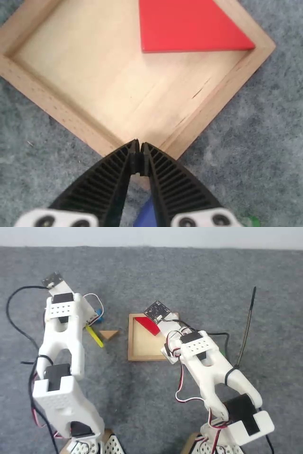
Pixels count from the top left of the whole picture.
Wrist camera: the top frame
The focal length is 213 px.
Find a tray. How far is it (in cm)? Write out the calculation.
Location: (52, 106)
Endpoints: (5, 79), (247, 79)
Size in the image = 247 - 5 = 242 px
Physical size ~ 14.1 cm
Distance from the camera = focal length * physical size / size in the image = 213 * 14.1 / 242 = 12.4 cm
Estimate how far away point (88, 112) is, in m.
0.131
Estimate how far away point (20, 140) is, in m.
0.129
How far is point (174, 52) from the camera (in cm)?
13.1
